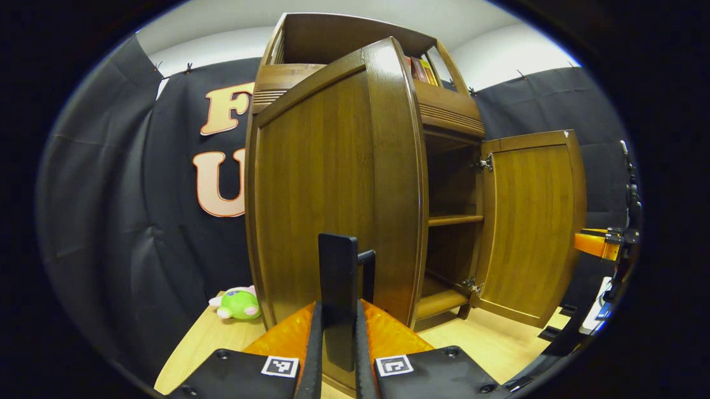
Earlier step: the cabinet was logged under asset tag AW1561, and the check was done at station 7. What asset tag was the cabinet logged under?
AW1561
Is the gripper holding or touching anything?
The gripper is at a black handle on the door in front of it, though it isn't clear whether it is touching it.
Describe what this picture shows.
A wide-angle view shows a gripper with orange and black fingers in front of a wooden cabinet with open doors, with large letters on a black backdrop and a small plush toy to the left.
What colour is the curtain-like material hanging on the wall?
Black
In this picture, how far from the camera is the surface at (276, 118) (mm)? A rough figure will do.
263 mm.
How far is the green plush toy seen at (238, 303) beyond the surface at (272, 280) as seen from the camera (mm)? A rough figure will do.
172 mm.
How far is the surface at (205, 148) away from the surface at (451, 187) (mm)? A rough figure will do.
925 mm.
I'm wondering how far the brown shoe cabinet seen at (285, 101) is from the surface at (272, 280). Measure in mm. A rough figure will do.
308 mm.
